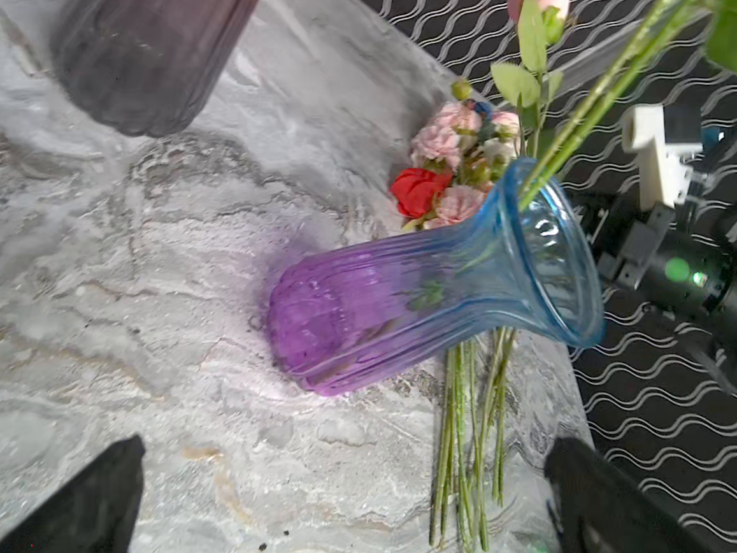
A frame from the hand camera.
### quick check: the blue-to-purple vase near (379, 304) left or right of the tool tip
right

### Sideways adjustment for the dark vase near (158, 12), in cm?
10.9 to the left

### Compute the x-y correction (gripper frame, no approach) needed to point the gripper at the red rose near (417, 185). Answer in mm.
79 to the right / 102 down

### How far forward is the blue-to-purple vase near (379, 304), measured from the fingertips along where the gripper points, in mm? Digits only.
157

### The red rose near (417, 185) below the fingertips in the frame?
no

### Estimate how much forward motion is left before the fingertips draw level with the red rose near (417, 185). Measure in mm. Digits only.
410

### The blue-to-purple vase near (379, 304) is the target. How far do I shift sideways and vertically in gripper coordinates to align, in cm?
1.7 to the right / 7.5 down

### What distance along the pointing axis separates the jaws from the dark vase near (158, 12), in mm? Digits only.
203

